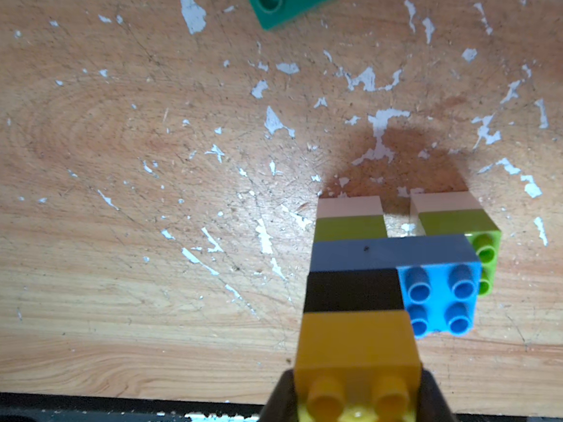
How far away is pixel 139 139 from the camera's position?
17.2 cm

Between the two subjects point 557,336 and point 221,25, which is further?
point 557,336

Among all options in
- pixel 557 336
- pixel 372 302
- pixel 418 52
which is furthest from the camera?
pixel 557 336

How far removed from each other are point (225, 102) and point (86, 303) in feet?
0.471

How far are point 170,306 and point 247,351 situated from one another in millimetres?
54

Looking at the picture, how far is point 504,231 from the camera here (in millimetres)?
159

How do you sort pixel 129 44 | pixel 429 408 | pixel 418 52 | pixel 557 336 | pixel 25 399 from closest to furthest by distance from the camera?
pixel 429 408, pixel 418 52, pixel 129 44, pixel 557 336, pixel 25 399

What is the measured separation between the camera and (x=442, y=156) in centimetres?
14.9

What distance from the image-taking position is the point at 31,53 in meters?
0.164

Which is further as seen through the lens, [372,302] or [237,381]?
[237,381]

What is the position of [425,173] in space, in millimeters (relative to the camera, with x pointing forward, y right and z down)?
(154, 73, -18)

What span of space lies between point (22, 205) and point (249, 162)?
0.119 meters

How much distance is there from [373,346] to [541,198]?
13.7cm

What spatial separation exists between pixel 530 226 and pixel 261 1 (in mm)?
167

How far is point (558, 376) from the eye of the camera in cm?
19.5

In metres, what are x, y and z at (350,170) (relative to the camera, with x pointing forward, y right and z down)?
(0.160, 0.035, -0.019)

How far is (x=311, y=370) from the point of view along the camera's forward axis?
8.1 cm

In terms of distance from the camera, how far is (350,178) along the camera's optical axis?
162 millimetres

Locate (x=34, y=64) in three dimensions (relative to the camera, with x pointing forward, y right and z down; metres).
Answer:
(0.165, -0.102, -0.059)

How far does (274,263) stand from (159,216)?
2.51 inches

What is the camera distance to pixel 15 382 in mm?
259

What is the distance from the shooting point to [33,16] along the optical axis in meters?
0.157

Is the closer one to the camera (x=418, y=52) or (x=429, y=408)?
(x=429, y=408)
